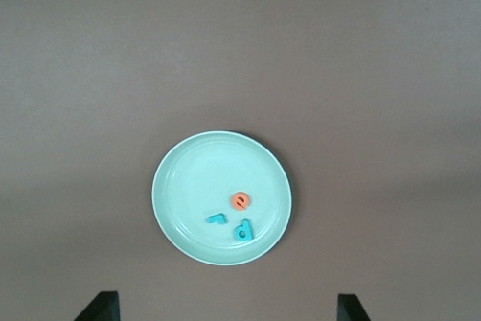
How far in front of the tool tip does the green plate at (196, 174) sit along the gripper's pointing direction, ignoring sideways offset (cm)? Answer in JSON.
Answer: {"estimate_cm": 37.7}
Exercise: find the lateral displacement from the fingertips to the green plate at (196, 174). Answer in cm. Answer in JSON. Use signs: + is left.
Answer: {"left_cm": 7.2}
